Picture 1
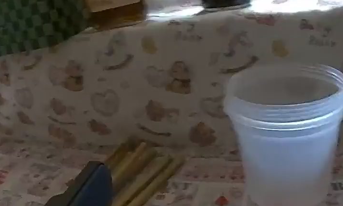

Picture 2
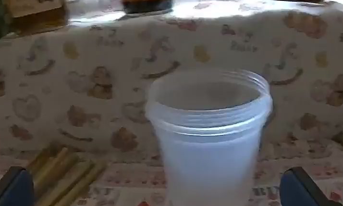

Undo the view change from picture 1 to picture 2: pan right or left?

left

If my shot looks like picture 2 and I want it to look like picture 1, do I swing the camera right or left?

left

